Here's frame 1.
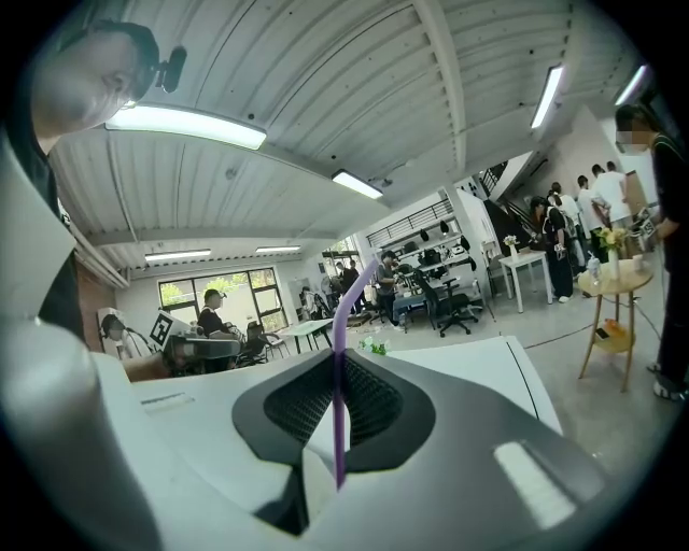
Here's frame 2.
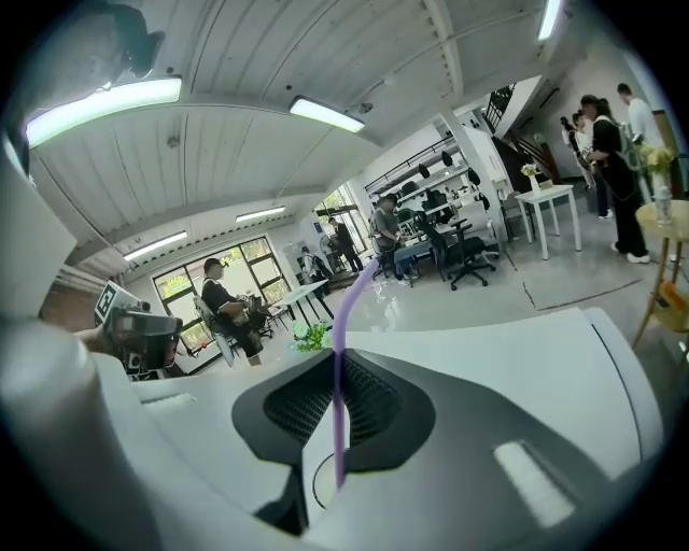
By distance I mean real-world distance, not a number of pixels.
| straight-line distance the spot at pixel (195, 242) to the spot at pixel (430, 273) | 559 cm |
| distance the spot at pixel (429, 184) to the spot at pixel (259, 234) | 453 cm |
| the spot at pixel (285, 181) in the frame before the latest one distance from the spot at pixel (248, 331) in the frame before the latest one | 360 cm |
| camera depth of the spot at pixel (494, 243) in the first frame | 374 cm |
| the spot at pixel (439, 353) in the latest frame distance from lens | 31 cm |
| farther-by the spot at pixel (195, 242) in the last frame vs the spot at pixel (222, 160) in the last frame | 183 cm |
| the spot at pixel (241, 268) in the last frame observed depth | 442 cm |
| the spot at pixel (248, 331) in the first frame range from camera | 370 cm |
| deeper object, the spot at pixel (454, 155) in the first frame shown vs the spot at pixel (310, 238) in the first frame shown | the spot at pixel (310, 238) in the first frame shown |
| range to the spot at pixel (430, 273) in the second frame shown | 259 cm |
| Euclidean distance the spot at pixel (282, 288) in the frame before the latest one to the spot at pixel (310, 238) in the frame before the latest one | 187 cm |
